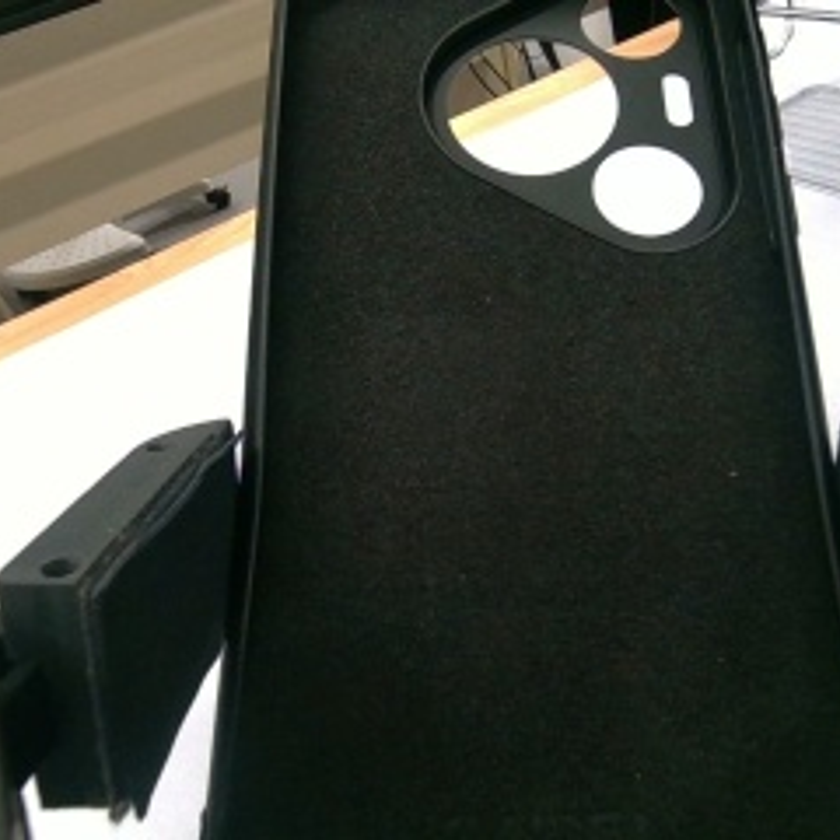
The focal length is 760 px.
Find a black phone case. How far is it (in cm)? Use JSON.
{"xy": [547, 638], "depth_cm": 9.0}
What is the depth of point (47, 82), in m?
1.20
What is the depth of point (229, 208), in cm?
205.7
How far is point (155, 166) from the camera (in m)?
1.36
